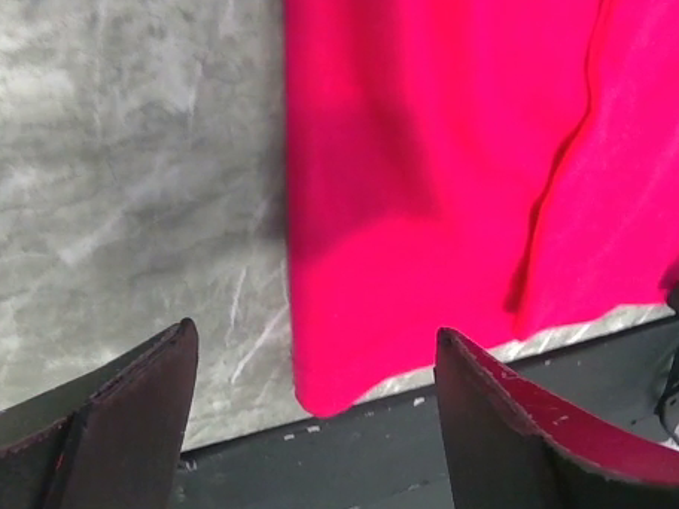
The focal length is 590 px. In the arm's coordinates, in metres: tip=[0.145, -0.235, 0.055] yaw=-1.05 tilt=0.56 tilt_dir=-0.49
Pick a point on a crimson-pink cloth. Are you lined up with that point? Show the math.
Crimson-pink cloth: at (529, 87)
Going straight down, the gripper lands at: (249, 251)
Offset right in the picture ≈ 0.096 m
Offset up in the picture ≈ 0.042 m
Picture right, in the arm's axes = (cos(yaw), sin(yaw)) = (cos(-1.05), sin(-1.05)) = (0.498, -0.867)
Picture up, in the arm's axes = (-sin(yaw), cos(yaw)) = (0.867, 0.498)
Move = offset right × picture right + offset up × picture up = 0.096 × (0.498, -0.867) + 0.042 × (0.867, 0.498) = (0.084, -0.062) m
Goal = tip + move = (0.145, -0.235) + (0.084, -0.062) = (0.229, -0.297) m
Distance to move = √(0.084² + (-0.062)²) = 0.104 m
Lined up (within 0.02 m)? 0.104 ≥ 0.02, so no
